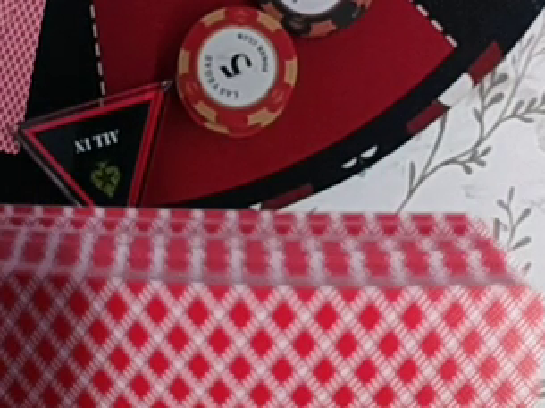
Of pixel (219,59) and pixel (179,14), pixel (219,59) is higher.
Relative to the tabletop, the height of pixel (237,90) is 2.6 cm.
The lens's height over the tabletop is 22.4 cm.
